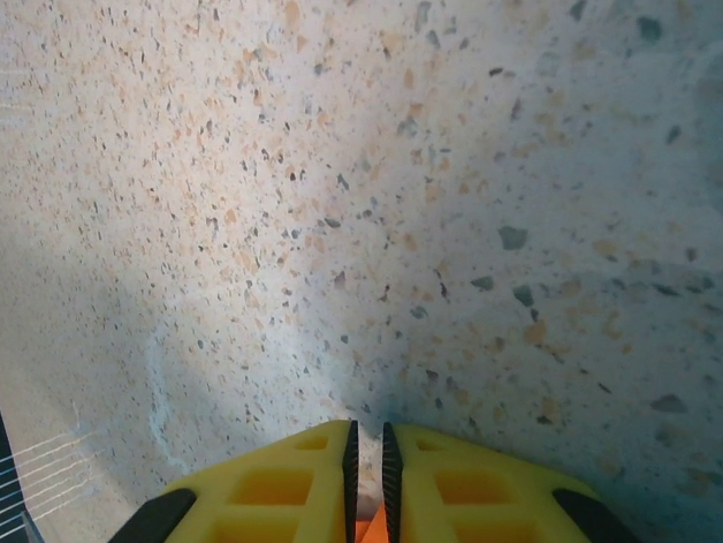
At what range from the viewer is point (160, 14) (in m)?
0.12

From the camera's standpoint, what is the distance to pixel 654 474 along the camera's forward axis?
0.199ft

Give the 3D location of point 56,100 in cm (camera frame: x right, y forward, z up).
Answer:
(-12.3, 18.2, 6.9)

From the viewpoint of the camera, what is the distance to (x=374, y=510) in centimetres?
10.3

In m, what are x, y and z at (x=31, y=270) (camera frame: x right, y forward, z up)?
(-0.202, 0.275, 0.001)

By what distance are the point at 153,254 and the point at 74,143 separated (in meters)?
0.07

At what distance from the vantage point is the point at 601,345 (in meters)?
0.06

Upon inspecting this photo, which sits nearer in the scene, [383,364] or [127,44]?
[383,364]

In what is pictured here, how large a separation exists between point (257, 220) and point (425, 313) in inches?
1.95

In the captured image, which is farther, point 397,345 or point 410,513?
point 397,345

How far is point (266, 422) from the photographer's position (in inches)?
4.99

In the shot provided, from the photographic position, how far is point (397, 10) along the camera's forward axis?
71mm

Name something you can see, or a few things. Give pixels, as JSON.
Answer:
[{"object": "paper", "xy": [366, 535]}]

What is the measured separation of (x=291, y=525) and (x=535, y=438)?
0.04 metres

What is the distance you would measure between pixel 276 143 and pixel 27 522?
78.8 centimetres

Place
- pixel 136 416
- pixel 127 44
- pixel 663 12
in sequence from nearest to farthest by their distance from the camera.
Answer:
1. pixel 663 12
2. pixel 127 44
3. pixel 136 416

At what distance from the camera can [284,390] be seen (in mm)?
117

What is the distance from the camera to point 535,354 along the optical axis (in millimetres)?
68
